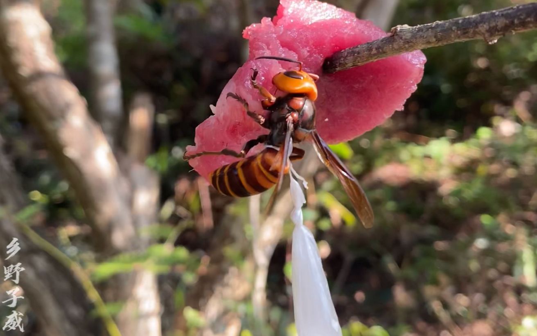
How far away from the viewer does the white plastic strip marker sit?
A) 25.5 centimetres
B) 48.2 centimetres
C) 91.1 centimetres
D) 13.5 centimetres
D) 13.5 centimetres
